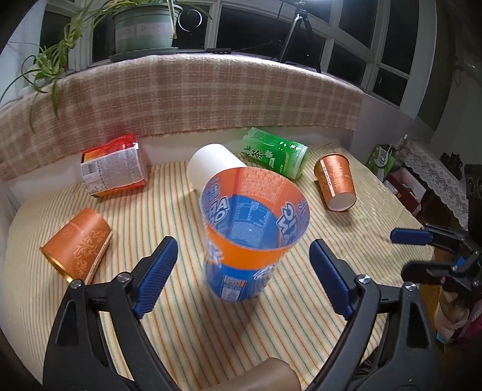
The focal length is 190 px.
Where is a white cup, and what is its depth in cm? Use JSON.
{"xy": [211, 165], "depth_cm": 22.5}
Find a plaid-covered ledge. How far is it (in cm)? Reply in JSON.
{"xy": [181, 99], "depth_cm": 25.3}
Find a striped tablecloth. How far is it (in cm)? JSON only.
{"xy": [187, 325], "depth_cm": 14.4}
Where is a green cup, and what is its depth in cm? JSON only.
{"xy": [277, 153], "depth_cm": 31.1}
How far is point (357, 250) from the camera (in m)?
0.242
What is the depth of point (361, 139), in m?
0.605
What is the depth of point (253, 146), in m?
0.329
